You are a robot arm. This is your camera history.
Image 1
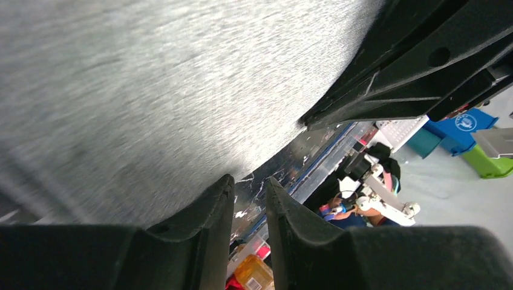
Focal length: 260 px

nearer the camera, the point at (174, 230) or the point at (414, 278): The point at (414, 278)
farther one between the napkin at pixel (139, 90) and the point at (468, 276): The napkin at pixel (139, 90)
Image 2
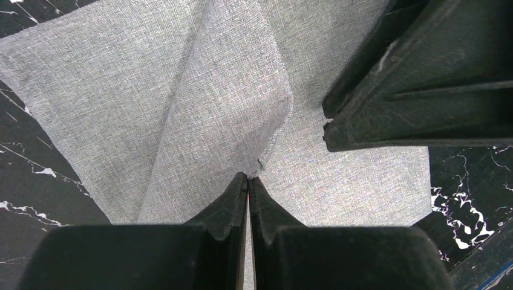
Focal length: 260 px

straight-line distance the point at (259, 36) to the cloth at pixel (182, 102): 6.3 centimetres
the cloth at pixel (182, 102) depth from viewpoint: 16.7 centimetres
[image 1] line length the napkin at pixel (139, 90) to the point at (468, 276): 6.7 centimetres
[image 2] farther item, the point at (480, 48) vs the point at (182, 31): The point at (182, 31)
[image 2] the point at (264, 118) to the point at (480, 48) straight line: 11.4 centimetres
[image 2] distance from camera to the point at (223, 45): 15.9 centimetres
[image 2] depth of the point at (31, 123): 15.9 centimetres
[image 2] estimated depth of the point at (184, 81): 16.2 centimetres
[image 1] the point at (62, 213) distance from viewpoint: 7.0 centimetres
